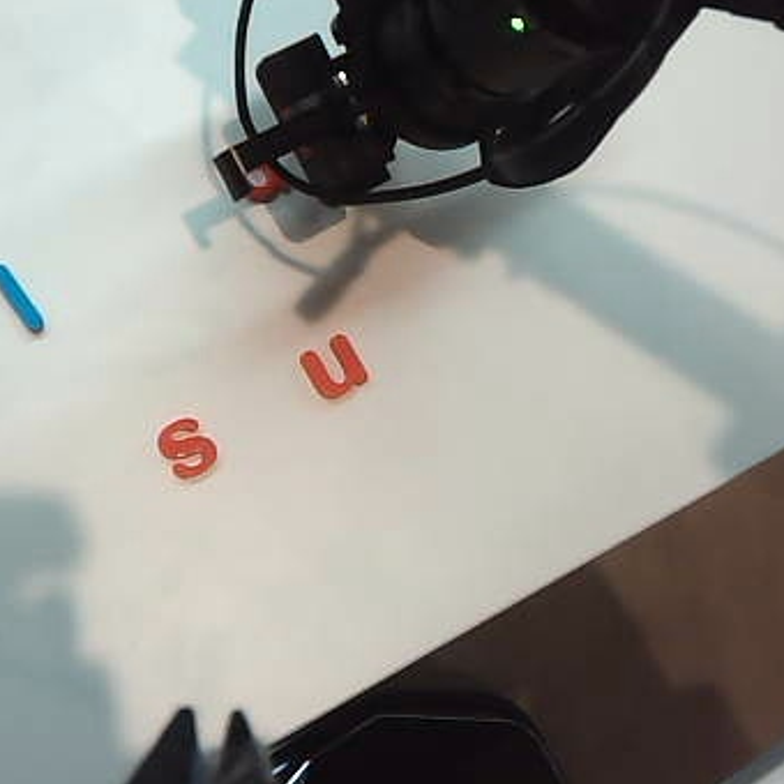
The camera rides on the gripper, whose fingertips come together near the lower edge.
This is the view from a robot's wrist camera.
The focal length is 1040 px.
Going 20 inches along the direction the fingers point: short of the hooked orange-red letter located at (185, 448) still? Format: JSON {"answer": false}
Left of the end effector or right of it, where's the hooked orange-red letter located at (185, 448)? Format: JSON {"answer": "left"}
